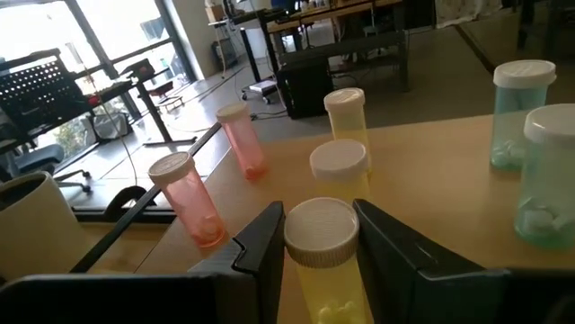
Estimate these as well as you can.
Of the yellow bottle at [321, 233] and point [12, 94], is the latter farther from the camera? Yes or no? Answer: yes
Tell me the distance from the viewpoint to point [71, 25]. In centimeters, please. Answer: approximately 346 centimeters
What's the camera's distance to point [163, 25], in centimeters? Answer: approximately 463 centimeters
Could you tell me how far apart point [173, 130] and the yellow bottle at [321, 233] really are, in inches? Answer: approximately 143 inches
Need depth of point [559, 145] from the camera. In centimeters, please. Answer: approximately 11 centimeters
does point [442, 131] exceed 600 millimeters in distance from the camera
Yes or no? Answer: no
